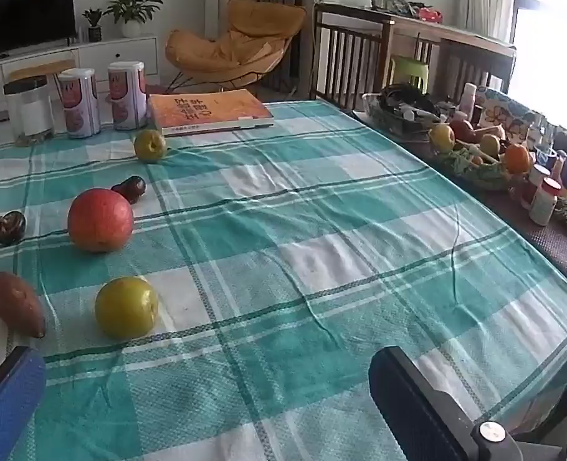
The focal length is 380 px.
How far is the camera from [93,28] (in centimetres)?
230.3

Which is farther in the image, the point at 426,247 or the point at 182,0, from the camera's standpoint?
the point at 182,0

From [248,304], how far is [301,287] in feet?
0.18

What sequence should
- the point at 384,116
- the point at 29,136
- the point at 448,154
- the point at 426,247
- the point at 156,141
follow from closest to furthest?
the point at 426,247 < the point at 156,141 < the point at 29,136 < the point at 448,154 < the point at 384,116

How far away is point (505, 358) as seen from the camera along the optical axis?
11.80 inches

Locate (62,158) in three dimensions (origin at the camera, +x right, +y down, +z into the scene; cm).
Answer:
(-34.1, -11.7, 52.1)

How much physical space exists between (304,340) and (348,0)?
2663 mm

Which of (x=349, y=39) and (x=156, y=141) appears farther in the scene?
(x=349, y=39)

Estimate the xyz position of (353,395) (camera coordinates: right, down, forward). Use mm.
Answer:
(56, 120, 262)

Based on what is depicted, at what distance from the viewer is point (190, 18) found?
8.678ft

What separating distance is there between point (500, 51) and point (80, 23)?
10.057 feet

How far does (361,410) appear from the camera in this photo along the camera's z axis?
252mm

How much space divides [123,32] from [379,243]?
278.4 centimetres

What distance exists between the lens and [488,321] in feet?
1.10

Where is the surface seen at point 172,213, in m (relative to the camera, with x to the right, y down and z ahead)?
(-0.126, -0.020, 0.425)

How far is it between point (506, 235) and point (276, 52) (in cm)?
172.9

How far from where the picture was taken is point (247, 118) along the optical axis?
0.65m

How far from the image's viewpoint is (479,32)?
8.440 ft

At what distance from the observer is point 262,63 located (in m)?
1.86

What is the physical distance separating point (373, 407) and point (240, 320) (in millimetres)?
130

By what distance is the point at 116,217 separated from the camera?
1.092 feet

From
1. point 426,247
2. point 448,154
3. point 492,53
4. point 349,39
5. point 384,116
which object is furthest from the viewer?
point 492,53

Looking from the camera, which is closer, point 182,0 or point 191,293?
point 191,293
